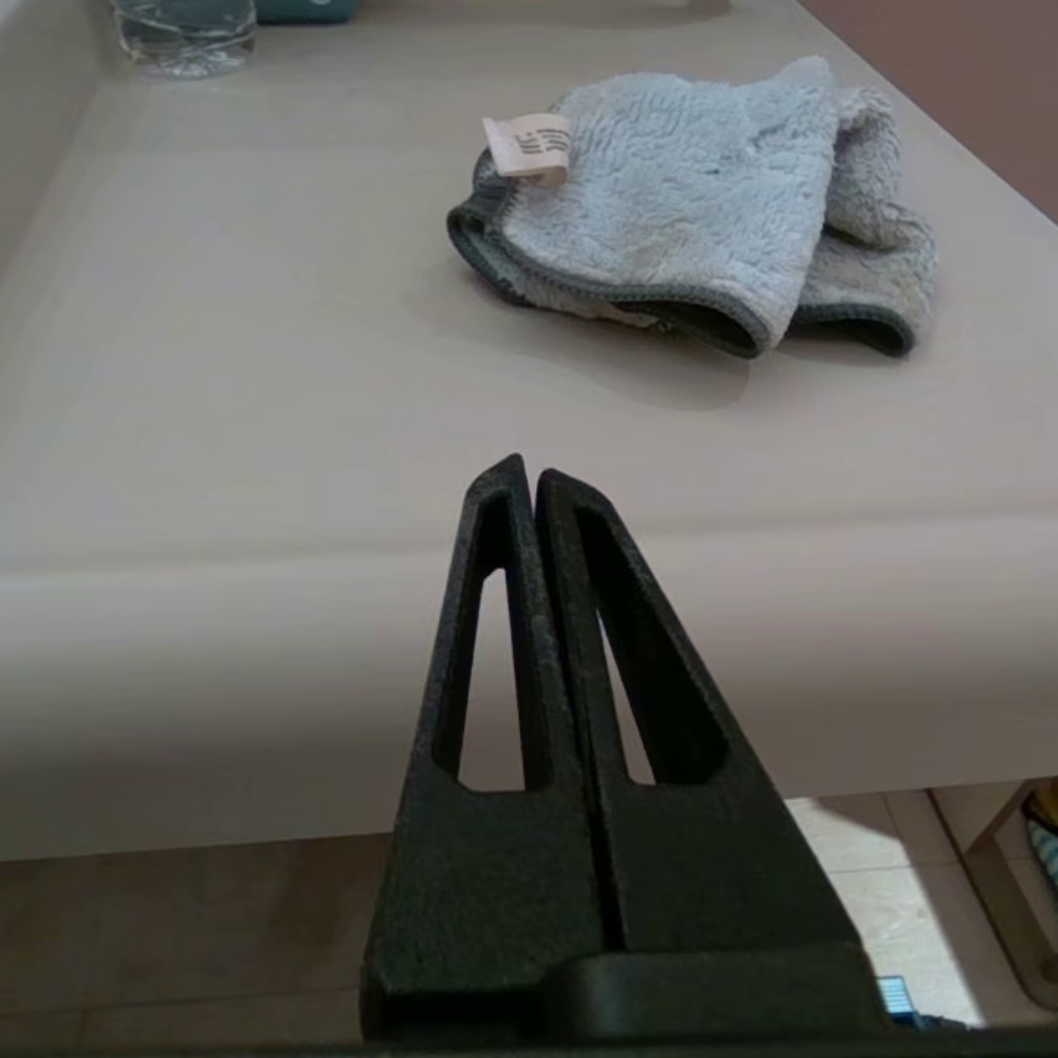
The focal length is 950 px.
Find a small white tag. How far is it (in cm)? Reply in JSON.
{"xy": [528, 149], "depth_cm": 26.7}
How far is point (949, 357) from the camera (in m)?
0.28
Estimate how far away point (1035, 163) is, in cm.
65.5
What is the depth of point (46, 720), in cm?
20.5
